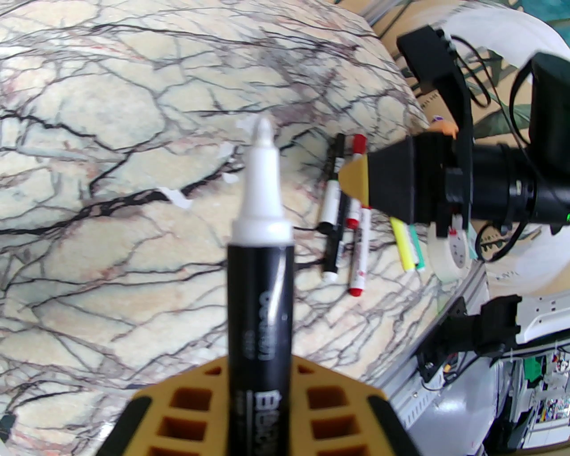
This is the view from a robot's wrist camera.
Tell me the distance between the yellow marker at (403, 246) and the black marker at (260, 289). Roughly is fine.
Roughly 38 cm
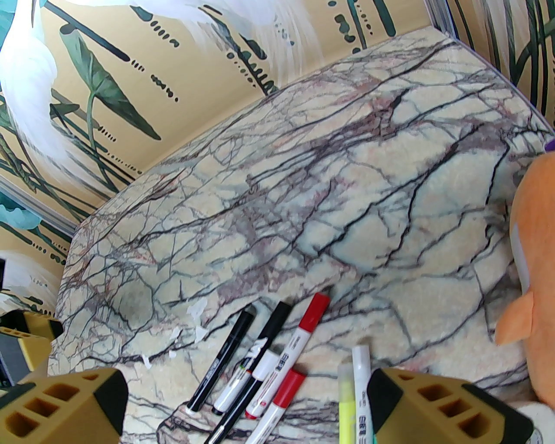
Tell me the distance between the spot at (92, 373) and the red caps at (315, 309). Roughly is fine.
Roughly 22 cm
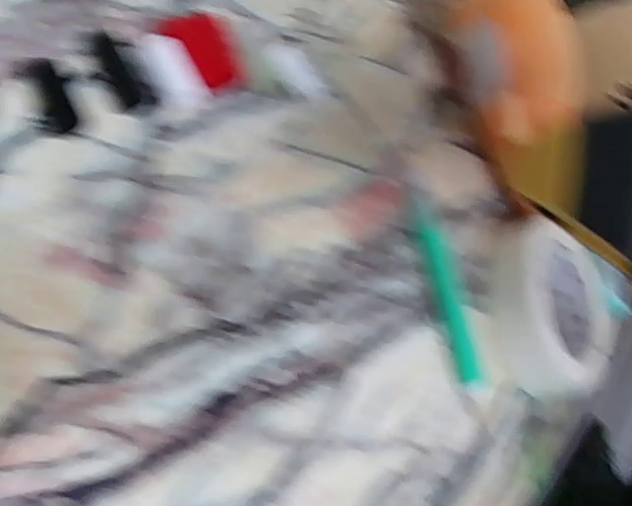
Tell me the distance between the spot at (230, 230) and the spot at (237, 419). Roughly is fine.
Roughly 8 cm
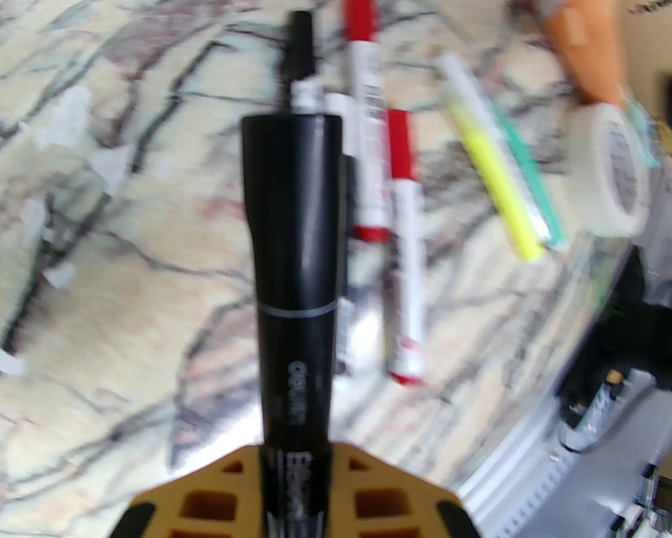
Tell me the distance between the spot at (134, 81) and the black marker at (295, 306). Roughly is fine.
Roughly 16 cm
